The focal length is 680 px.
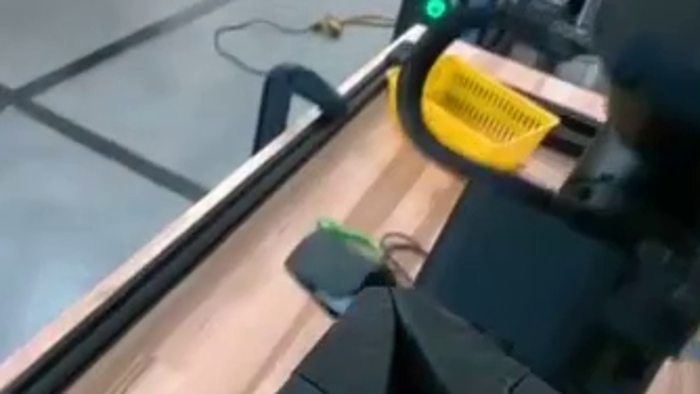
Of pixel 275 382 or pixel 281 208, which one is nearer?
pixel 275 382

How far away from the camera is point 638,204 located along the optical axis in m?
0.209

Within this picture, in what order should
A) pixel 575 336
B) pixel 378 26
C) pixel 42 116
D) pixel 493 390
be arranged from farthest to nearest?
1. pixel 378 26
2. pixel 42 116
3. pixel 575 336
4. pixel 493 390

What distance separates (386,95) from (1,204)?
4.496ft

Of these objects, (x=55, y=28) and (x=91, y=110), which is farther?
(x=55, y=28)

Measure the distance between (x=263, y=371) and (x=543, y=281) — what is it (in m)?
0.294

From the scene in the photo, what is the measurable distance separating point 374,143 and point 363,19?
100.78 inches

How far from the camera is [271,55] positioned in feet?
8.887

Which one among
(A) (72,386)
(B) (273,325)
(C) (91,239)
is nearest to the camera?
(A) (72,386)

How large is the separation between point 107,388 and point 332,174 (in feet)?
0.970

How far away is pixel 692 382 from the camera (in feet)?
1.725

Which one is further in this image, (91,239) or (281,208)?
(91,239)

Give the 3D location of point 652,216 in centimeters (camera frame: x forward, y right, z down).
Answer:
(20.7, 9.1, 0.6)

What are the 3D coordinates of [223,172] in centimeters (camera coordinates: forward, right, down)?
(203.9, -38.3, -7.2)

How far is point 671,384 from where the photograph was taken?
521 millimetres

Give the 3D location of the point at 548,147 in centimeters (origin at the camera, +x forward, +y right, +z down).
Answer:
(76.4, 22.0, -5.5)

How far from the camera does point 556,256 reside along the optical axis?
200mm

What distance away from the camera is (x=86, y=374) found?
424mm

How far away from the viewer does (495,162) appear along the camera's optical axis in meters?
0.659

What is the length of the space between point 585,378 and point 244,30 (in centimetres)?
279.0

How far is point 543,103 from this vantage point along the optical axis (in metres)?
0.818

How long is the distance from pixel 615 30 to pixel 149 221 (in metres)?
1.754

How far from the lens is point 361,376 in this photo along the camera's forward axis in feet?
0.242
